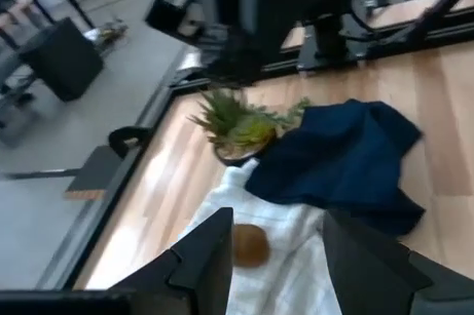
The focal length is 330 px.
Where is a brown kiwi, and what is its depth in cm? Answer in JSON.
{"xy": [250, 243], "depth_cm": 38.5}
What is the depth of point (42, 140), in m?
3.11
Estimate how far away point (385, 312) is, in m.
0.07
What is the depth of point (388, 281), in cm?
6.7
